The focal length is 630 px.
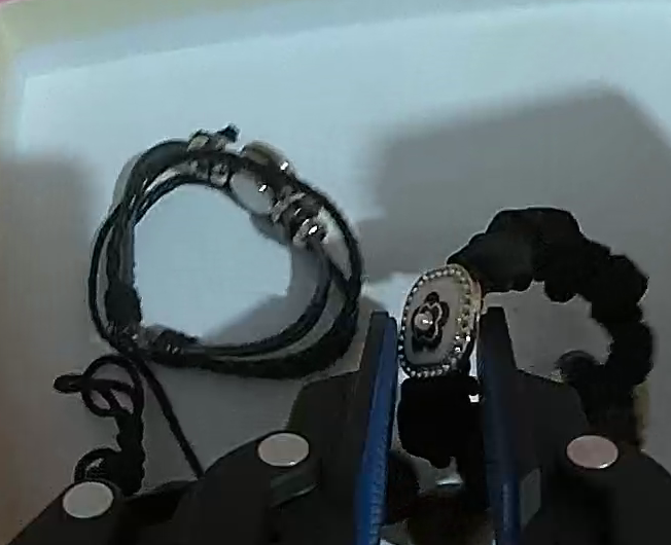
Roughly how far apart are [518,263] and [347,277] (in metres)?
0.05

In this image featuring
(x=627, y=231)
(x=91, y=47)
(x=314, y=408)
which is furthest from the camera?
(x=91, y=47)

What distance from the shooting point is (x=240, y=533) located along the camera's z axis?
0.07 meters

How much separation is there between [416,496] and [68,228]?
0.12 meters

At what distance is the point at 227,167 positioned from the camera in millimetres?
167

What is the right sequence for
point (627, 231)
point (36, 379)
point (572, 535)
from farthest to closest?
point (627, 231), point (36, 379), point (572, 535)

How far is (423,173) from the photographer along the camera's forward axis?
0.599 ft

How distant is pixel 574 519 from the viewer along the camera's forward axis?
0.07 m

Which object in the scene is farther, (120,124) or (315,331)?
(120,124)

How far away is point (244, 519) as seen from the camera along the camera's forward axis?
0.07 meters

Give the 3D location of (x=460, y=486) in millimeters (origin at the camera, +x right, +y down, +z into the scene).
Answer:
(23, 43, 118)

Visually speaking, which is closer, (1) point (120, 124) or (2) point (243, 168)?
(2) point (243, 168)

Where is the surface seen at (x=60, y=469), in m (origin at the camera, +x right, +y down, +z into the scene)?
(-0.069, 0.050, 0.143)

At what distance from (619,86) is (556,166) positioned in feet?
0.16

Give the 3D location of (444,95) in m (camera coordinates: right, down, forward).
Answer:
(0.034, -0.057, 0.196)

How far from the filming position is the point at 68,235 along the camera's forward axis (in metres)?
0.17

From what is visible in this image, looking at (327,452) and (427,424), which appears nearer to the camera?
(327,452)

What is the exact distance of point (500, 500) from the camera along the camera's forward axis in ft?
0.24

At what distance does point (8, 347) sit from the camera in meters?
0.16

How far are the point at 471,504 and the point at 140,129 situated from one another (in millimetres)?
144

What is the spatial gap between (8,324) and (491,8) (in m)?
0.19

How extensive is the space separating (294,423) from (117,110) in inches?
5.60

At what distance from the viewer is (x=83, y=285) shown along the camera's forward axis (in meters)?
0.17
